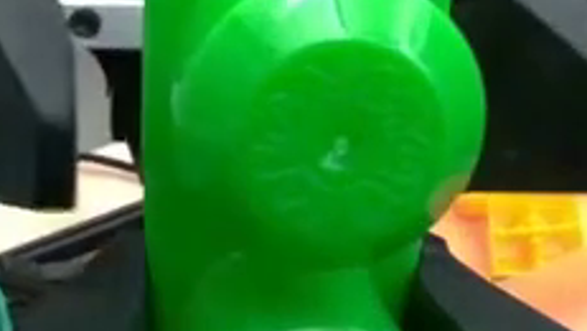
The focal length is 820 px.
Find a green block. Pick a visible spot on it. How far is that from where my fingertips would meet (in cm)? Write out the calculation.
Where the fingertips would meet: at (289, 265), depth ≈ 10.9 cm
Green block: at (316, 110), depth ≈ 7.2 cm
Forward = object depth - fingertip depth = 7.2 - 10.9 = -3.7 cm
Right of the fingertips ≈ -0.1 cm
Down from the fingertips ≈ -2.0 cm
Straight-line distance = √(forward² + right² + down²) = √((-3.7)² + (-0.1)² + (-2.0)²) = 4.2 cm
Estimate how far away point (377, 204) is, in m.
0.074
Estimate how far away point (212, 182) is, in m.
0.077
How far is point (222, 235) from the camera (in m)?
0.083
